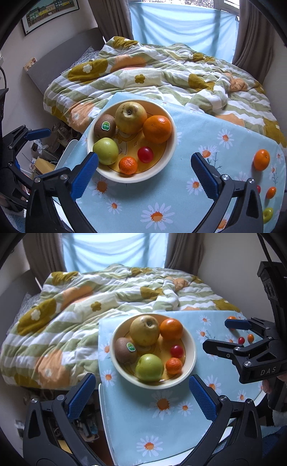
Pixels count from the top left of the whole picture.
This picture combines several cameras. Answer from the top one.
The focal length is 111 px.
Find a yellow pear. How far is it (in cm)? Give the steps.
Pixel: (129, 117)
Opposite edges: (121, 131), (138, 103)
Span in pixels = √((138 − 121)² + (131 − 103)²) = 33 px
Real span ≈ 7.0 cm
Depth = focal length × real span ÷ span in pixels = 111 × 7.0 ÷ 33 = 23.5 cm
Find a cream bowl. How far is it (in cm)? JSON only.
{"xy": [164, 157], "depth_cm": 20.4}
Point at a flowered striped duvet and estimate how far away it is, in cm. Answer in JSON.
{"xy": [161, 77], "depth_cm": 62.0}
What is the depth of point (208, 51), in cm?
95.8
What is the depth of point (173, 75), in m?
0.615
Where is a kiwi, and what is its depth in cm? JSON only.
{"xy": [104, 127], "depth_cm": 23.4}
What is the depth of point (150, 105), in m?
0.267
